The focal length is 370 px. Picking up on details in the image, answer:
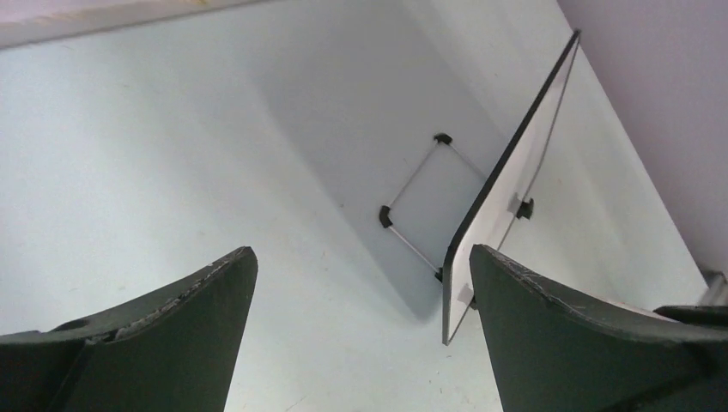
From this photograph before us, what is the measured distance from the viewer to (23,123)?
30.6 cm

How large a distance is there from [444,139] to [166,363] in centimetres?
45.1

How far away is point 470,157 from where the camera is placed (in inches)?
19.87

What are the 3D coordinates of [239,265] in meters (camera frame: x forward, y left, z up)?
(0.127, 0.044, -0.020)

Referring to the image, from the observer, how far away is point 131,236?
321 mm

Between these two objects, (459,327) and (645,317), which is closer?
(645,317)

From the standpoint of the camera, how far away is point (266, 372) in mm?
342

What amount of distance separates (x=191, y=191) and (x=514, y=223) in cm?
41.0

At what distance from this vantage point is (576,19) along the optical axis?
0.700m

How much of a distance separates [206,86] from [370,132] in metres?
0.185

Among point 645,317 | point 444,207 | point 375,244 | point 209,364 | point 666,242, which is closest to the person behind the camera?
point 645,317

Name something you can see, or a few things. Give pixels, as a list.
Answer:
- wire stand (426, 200)
- whiteboard (502, 202)

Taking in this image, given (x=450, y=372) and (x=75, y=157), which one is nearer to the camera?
(x=75, y=157)

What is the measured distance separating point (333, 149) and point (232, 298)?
313mm

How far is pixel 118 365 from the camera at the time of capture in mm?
66

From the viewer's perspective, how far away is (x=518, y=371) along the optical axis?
10.1 centimetres

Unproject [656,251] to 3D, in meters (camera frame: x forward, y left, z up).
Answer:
(0.640, -0.507, -0.080)

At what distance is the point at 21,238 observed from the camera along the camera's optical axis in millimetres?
289
